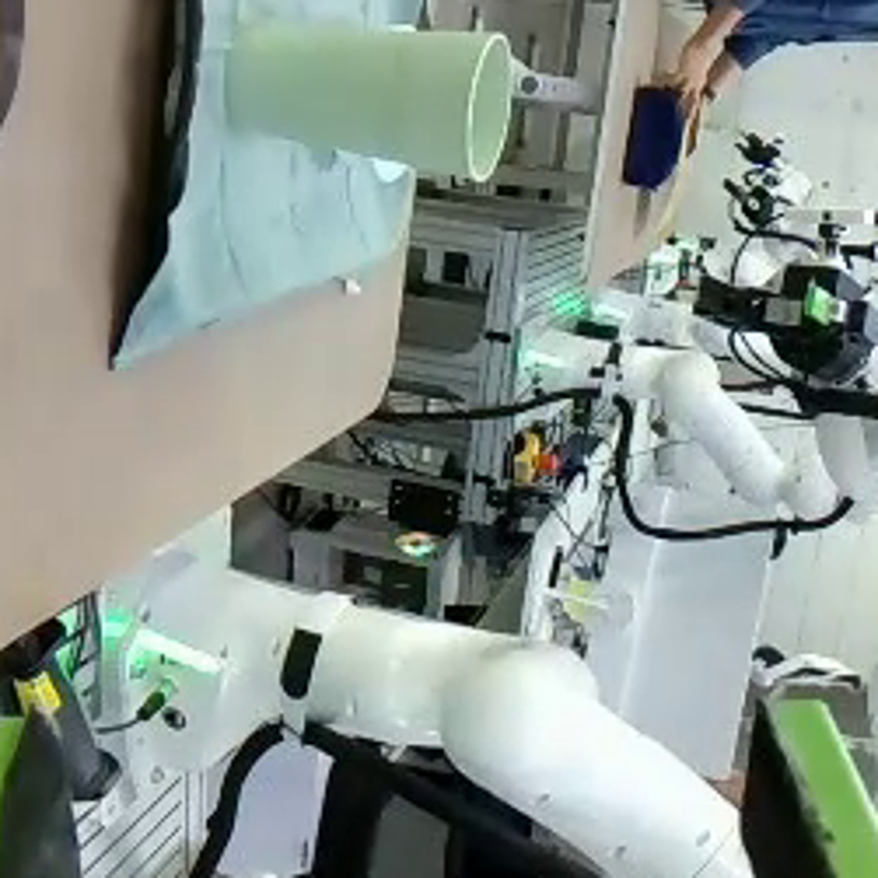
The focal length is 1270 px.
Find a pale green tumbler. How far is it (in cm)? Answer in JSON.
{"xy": [407, 96], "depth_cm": 69.5}
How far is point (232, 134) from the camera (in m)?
0.760
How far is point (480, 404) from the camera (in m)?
2.551
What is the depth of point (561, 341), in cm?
279.7
